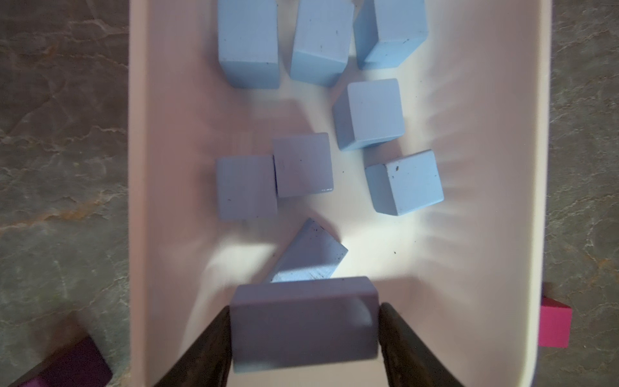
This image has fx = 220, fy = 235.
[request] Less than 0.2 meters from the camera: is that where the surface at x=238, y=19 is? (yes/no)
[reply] Yes.
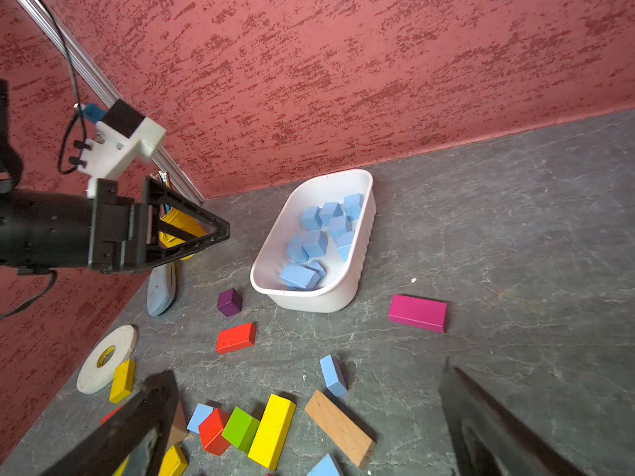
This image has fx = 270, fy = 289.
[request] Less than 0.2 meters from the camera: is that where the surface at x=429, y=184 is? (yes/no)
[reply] No.
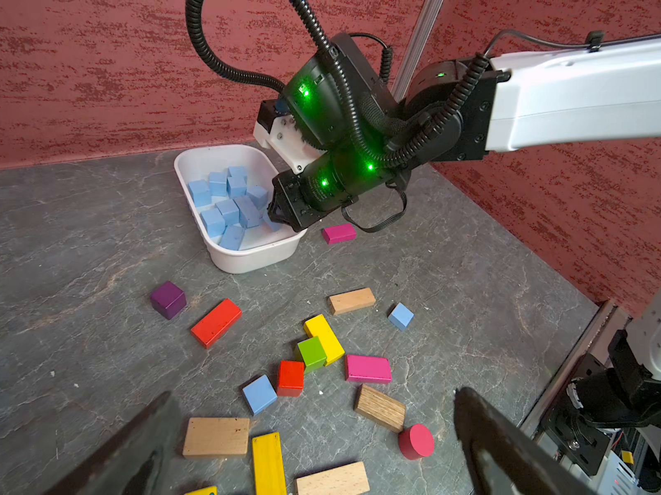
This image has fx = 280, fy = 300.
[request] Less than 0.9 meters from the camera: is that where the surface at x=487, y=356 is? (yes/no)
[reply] Yes.
